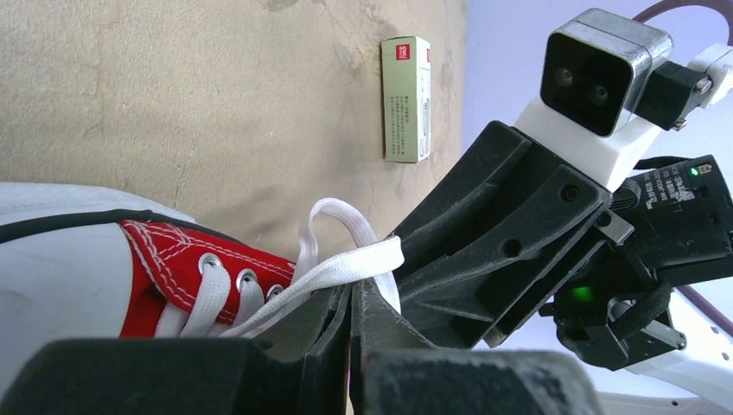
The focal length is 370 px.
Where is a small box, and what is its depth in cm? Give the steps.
Position in the image: (405, 51)
Opposite edges: (405, 37), (405, 162)
Size in pixels = 162 - 37 = 125 px
Real size: about 10.9 cm
Distance = focal length * real size / size in pixels = 370 * 10.9 / 125 = 32.3 cm
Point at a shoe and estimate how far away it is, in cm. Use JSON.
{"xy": [117, 271], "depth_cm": 9.1}
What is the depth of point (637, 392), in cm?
39.5
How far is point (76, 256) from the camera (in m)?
0.083
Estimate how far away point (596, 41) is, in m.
0.146
